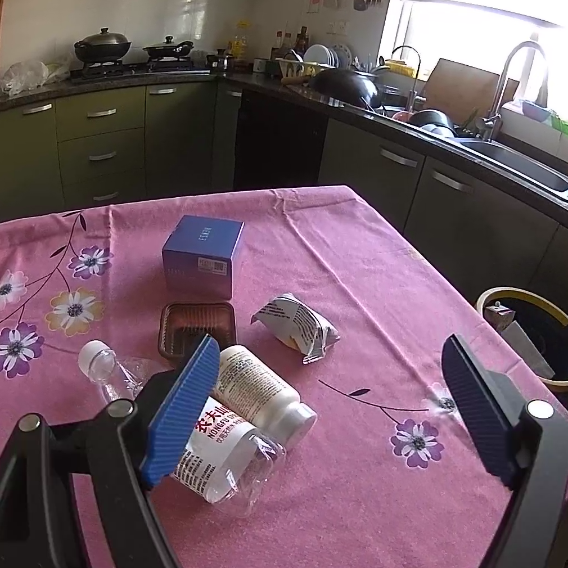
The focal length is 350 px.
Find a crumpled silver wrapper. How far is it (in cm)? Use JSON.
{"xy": [296, 321], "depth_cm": 31.8}
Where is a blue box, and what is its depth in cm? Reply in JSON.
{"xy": [203, 254], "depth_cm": 33.2}
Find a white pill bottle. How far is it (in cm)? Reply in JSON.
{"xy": [260, 392], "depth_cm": 22.5}
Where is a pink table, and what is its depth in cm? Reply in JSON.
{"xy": [361, 501], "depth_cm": 20.4}
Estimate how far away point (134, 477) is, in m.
0.052
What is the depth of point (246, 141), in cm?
153.3
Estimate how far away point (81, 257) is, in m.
0.362
